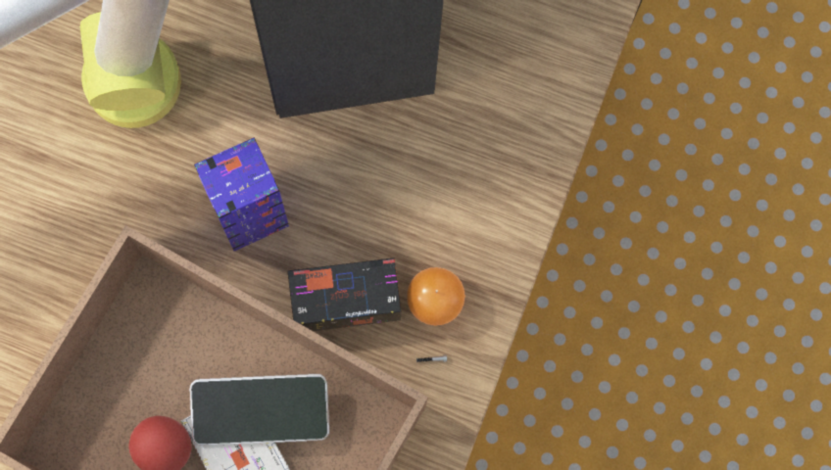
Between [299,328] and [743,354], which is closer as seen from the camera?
[299,328]

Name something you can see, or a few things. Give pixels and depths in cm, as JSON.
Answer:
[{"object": "box", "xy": [345, 295], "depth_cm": 205.3}]

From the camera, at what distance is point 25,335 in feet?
6.912

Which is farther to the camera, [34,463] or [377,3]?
[34,463]

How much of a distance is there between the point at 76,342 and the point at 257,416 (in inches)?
8.99

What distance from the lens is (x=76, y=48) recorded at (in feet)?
7.146

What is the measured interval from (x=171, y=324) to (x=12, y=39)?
1.655 feet

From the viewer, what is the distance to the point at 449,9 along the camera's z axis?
219.6 centimetres

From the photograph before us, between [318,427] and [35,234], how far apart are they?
424 mm

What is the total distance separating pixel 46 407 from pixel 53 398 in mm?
14

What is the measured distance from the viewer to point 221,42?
2182 millimetres

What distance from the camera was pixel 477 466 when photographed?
273.3 cm

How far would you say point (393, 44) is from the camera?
1946mm

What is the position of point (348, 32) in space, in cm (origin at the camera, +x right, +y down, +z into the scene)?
(-7.2, -21.7, 187.8)

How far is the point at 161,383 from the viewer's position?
2.095 metres

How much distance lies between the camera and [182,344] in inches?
82.86

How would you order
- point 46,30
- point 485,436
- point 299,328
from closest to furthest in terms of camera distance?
point 299,328 < point 46,30 < point 485,436

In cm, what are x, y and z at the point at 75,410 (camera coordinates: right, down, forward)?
(-40.5, 21.0, 208.7)
